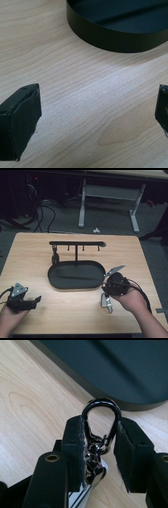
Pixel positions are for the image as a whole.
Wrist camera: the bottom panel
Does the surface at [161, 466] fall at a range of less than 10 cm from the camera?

yes

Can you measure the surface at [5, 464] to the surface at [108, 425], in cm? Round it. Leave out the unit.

12

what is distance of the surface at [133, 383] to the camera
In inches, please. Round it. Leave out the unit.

8

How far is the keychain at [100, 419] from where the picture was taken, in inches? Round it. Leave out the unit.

8

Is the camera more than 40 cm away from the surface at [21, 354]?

no

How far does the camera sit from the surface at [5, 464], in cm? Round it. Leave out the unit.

19

